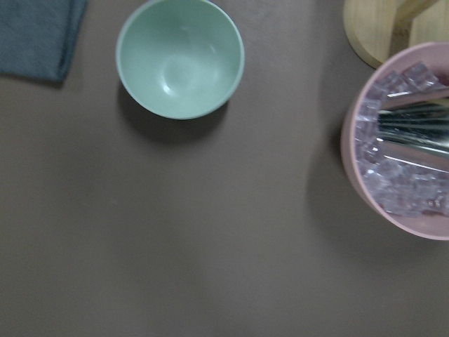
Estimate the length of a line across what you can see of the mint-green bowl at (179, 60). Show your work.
True size ≈ 13.6 cm
Edges: (116, 60), (244, 60)
Apparent size = 244 - 116 = 128 px
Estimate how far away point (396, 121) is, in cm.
34.9
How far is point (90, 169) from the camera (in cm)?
38.9
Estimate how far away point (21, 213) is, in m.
0.383
